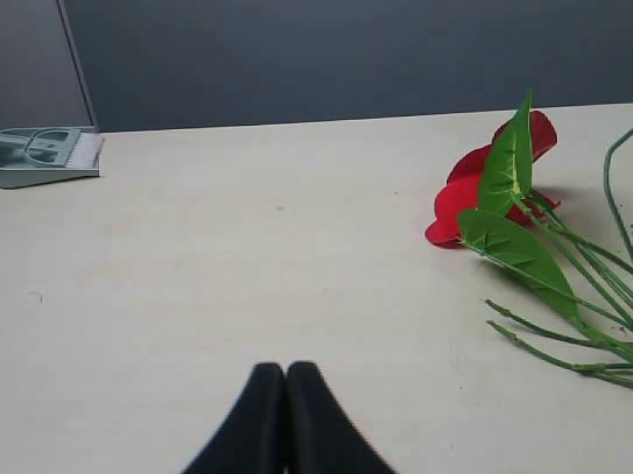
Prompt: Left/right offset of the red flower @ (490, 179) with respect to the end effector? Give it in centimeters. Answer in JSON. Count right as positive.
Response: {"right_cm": 14.5}

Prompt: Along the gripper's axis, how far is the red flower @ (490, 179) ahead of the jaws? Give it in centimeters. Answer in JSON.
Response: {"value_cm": 29.0}

